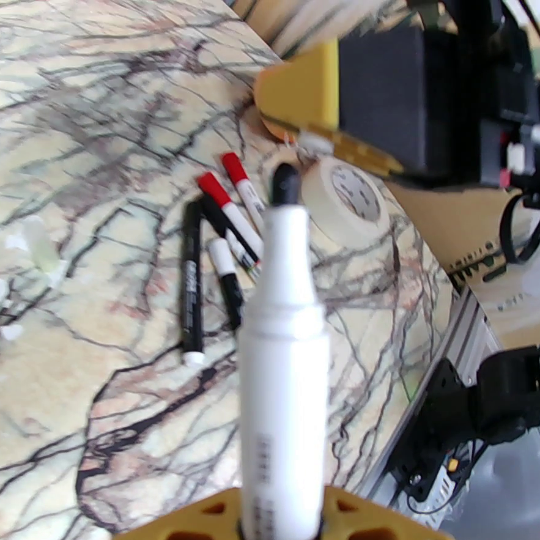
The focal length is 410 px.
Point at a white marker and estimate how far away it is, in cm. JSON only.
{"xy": [283, 342], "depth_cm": 5.8}
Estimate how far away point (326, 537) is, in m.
0.065
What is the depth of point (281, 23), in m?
0.616
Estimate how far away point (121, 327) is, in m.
0.272
